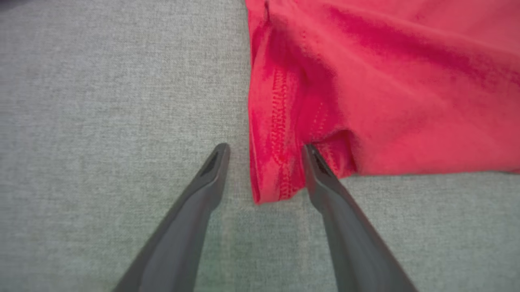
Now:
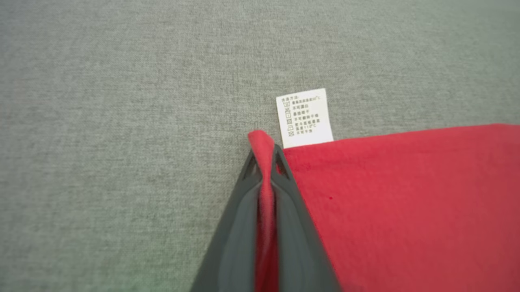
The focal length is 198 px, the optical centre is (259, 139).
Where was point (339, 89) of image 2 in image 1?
out of view
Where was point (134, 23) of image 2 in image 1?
out of view
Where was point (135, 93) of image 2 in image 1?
out of view
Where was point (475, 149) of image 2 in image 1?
out of view
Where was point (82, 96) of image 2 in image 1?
out of view
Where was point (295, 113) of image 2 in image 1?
out of view
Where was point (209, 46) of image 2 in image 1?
out of view
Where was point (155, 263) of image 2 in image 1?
out of view
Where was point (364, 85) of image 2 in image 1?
out of view
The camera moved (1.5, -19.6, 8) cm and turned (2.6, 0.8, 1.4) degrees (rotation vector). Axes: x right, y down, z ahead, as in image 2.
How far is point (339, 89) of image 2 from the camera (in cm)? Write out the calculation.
Match in image 1: out of view, so can't triangulate
Estimated depth ≈ 10.9 cm
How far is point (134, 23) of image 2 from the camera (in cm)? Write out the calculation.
Match in image 1: out of view, so can't triangulate
Estimated depth ≈ 12.1 cm
